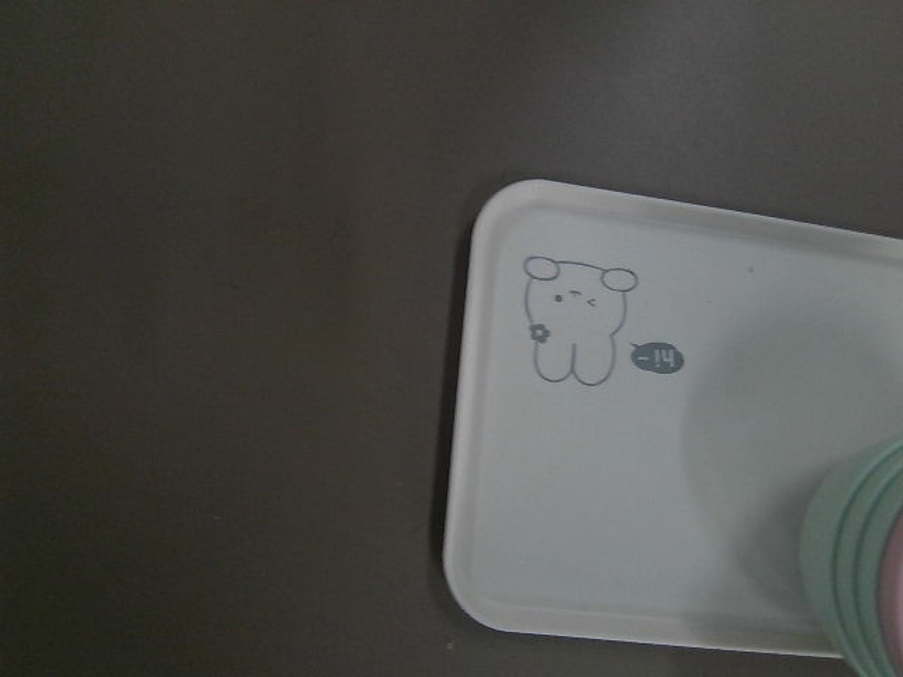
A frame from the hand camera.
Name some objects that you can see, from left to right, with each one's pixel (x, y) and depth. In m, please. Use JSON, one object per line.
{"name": "white tray", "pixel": [655, 395], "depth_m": 0.339}
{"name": "green cup", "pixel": [827, 512], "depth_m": 0.302}

